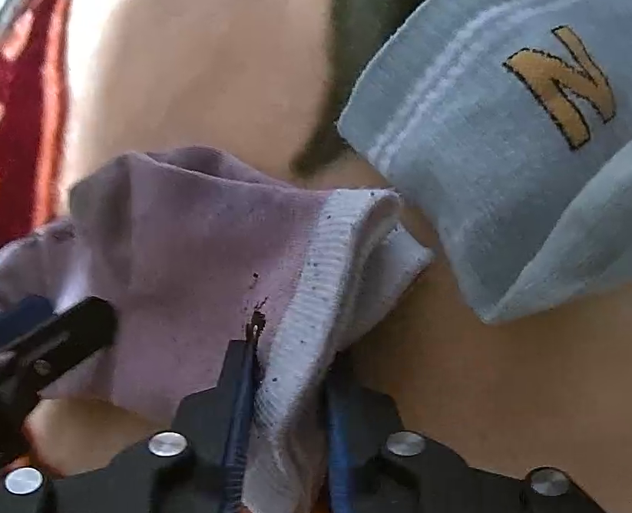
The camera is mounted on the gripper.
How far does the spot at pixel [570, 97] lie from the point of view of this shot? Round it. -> Somewhere near 0.09m.
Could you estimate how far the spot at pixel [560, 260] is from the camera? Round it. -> Maybe 0.08m.
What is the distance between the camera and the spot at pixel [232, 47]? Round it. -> Somewhere near 0.17m.
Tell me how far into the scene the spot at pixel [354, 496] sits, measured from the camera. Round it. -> About 0.07m.
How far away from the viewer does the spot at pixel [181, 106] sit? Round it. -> 0.18m.
